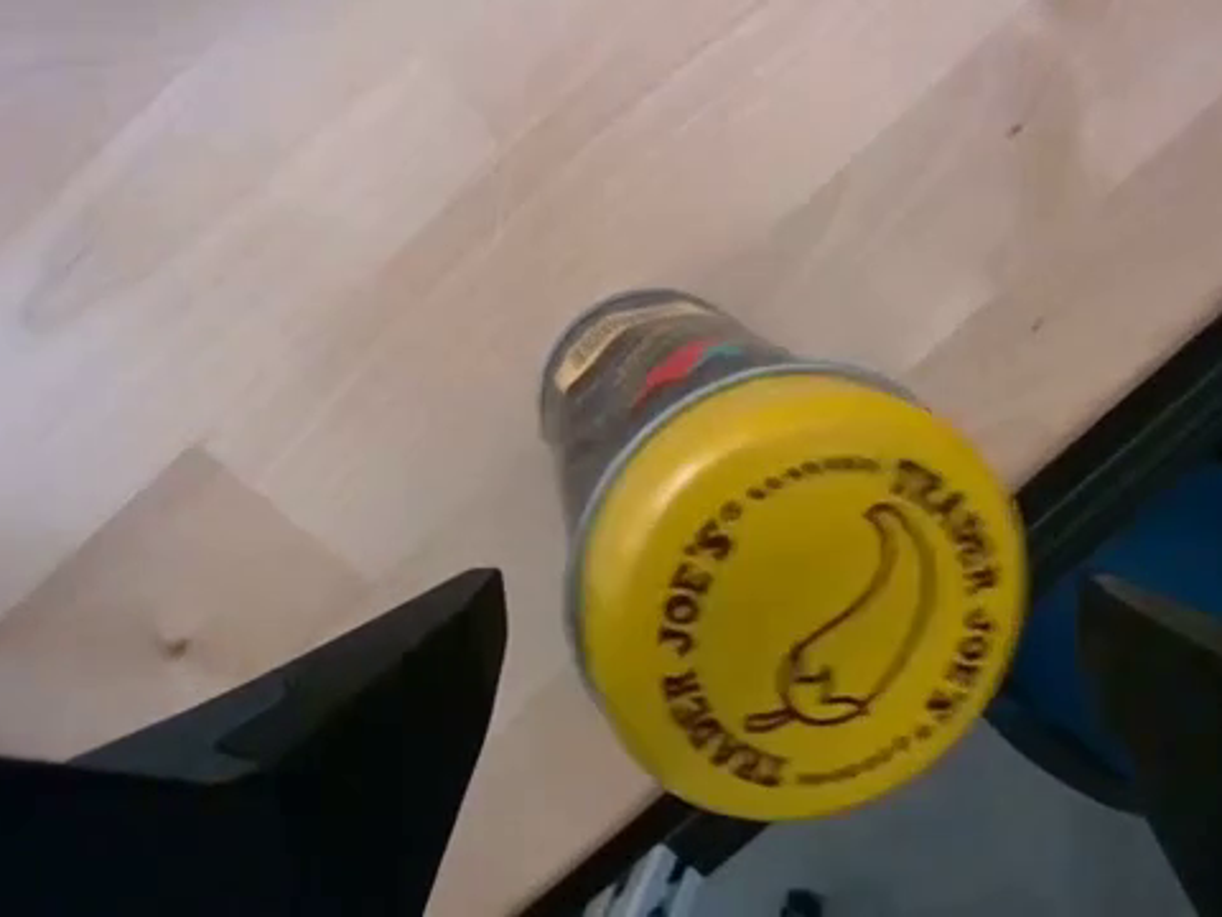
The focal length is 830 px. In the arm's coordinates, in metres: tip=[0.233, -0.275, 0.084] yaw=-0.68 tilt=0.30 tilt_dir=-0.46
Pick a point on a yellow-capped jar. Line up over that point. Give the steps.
Yellow-capped jar: at (798, 569)
Where the gripper would land: (771, 611)
Gap right in the image ≈ -0.007 m (measured parallel to the ground, though from here the point appears right of the landing spot)
Gap up in the image ≈ 0.016 m
Image right, in the arm's axes = (cos(yaw), sin(yaw)) = (cos(-0.68), sin(-0.68)) = (0.778, -0.629)
Image up, in the arm's axes = (-sin(yaw), cos(yaw)) = (0.629, 0.778)
Move = gap right * image right + gap up * image up = -0.007 * (0.778, -0.629) + 0.016 * (0.629, 0.778) = (0.005, 0.017) m
New position = tip + move = (0.233, -0.275) + (0.005, 0.017) = (0.238, -0.258) m
Length of the move = sqrt(0.005^2 + 0.017^2) = 0.018 m
Lined up before moving (within 0.02 m)? 0.018 < 0.02, so yes
